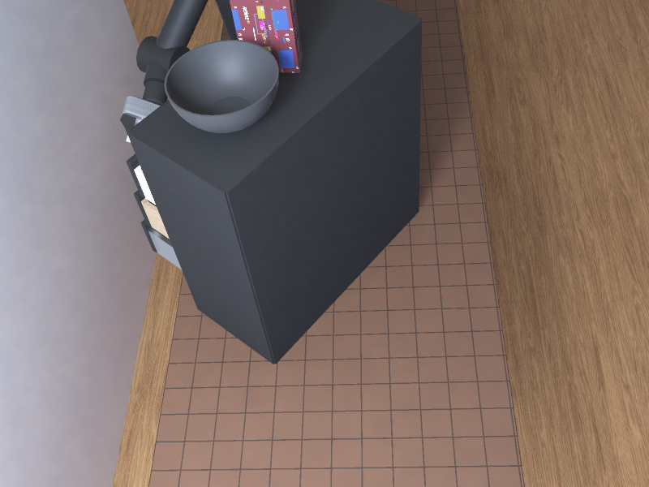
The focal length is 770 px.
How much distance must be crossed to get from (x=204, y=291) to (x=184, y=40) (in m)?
0.56

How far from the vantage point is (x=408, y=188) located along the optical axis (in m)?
1.60

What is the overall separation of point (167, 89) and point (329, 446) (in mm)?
689

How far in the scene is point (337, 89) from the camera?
1.22 metres

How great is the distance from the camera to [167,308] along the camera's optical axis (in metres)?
2.48

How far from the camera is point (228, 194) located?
1.11 metres

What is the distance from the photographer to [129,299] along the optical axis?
2330mm

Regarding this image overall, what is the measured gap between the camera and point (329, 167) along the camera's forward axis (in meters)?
1.30

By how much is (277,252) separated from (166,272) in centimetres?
135.1

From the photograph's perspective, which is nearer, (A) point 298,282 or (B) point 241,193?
(B) point 241,193

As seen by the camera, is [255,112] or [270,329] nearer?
[255,112]

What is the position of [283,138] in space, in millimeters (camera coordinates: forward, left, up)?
(1161, 62, 158)

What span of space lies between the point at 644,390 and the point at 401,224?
100.0 cm

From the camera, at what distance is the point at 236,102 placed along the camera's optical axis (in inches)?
47.74

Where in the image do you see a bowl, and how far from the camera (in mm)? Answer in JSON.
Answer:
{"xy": [223, 85], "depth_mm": 1227}

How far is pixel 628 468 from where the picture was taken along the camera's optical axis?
2040 mm

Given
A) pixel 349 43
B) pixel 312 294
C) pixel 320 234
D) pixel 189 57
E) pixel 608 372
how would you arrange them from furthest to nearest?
1. pixel 608 372
2. pixel 312 294
3. pixel 320 234
4. pixel 349 43
5. pixel 189 57

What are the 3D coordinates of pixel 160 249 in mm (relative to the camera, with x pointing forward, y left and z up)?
(1534, 327, -12)
